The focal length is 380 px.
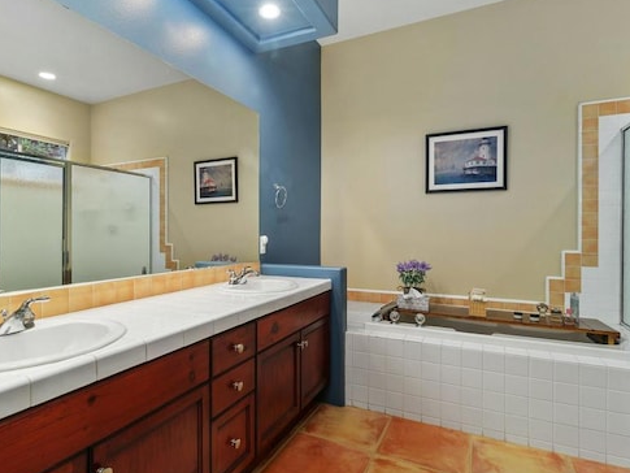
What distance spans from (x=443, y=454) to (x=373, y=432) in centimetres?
37

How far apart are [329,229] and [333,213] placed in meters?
0.14

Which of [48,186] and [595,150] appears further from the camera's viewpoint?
[595,150]

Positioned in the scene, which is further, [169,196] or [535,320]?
[535,320]

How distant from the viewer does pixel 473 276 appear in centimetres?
291

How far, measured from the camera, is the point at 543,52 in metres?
2.70

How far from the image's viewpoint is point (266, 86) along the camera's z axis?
8.43ft

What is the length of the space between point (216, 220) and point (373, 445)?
1486mm

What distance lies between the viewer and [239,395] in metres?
1.48

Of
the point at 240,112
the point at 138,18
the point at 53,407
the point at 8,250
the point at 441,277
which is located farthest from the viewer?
the point at 441,277

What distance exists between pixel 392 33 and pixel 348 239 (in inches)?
68.4

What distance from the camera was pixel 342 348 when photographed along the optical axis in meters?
2.42

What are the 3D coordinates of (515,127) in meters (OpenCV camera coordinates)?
(1.42, -0.78, 2.77)

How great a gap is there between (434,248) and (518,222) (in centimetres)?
60

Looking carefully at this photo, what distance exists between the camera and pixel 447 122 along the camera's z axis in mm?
2948

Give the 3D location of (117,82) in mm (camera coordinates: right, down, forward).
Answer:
(-884, -688, 1598)

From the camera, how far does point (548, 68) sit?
269cm

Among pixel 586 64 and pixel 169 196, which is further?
pixel 586 64

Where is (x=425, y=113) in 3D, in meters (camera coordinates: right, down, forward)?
(0.86, -0.97, 3.01)

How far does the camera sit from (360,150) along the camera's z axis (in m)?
3.23

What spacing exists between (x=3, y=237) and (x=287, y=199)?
1.86 metres

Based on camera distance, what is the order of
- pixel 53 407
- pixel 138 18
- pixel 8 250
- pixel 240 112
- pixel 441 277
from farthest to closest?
pixel 441 277
pixel 240 112
pixel 138 18
pixel 8 250
pixel 53 407

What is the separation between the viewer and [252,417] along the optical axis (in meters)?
1.57
